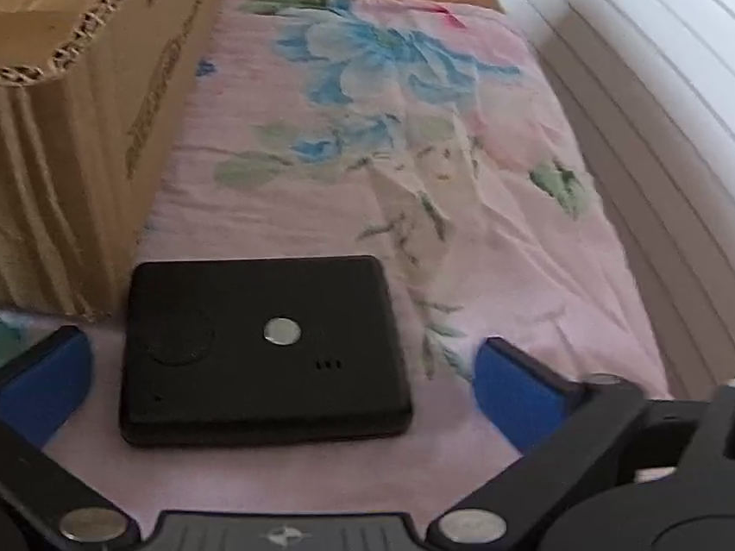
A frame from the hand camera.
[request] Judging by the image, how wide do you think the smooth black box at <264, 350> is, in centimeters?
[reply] 6.5
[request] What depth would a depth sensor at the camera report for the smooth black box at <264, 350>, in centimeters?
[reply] 14.6
